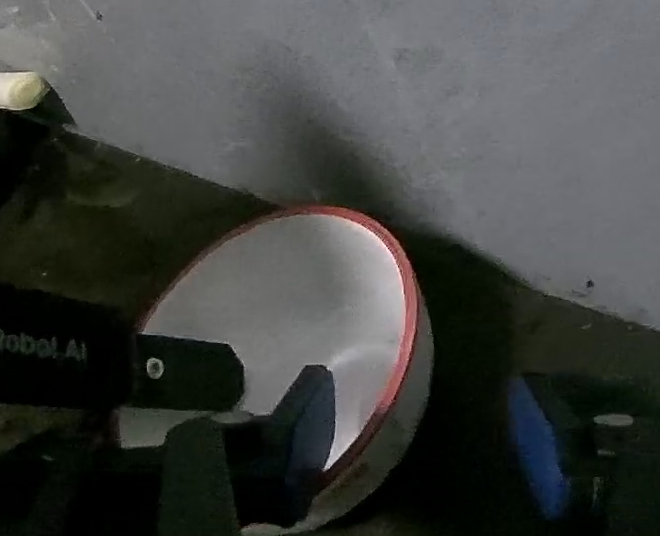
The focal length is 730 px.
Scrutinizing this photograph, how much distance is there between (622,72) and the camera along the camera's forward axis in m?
0.10

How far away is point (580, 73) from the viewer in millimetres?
112

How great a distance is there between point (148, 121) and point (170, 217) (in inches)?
1.60

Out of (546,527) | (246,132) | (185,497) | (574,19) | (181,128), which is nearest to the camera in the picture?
(185,497)

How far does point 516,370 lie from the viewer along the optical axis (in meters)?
0.18

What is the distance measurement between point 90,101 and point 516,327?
0.787 feet

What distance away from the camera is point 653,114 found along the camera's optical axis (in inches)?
4.26

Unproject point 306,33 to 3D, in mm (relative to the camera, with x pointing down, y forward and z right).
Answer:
(-51, 157, -6)

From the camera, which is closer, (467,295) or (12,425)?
(467,295)

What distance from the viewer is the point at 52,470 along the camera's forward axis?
3.30 inches

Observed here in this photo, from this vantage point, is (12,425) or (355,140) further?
(12,425)

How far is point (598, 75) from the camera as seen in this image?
0.358ft

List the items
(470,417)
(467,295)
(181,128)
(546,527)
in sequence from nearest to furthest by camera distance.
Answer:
(546,527) → (470,417) → (467,295) → (181,128)

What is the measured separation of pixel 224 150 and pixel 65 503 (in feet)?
0.65

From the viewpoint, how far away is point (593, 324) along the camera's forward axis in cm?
17.4

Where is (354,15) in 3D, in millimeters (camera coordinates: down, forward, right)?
(-50, 139, 4)

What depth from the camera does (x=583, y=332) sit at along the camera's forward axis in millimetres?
174

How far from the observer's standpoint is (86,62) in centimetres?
28.5

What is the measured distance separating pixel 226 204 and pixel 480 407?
14.6 centimetres

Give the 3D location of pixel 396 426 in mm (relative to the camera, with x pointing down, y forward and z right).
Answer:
(32, 144, 13)

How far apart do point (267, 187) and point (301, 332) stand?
94 millimetres

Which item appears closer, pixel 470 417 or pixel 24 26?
pixel 470 417

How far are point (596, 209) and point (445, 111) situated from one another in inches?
1.48
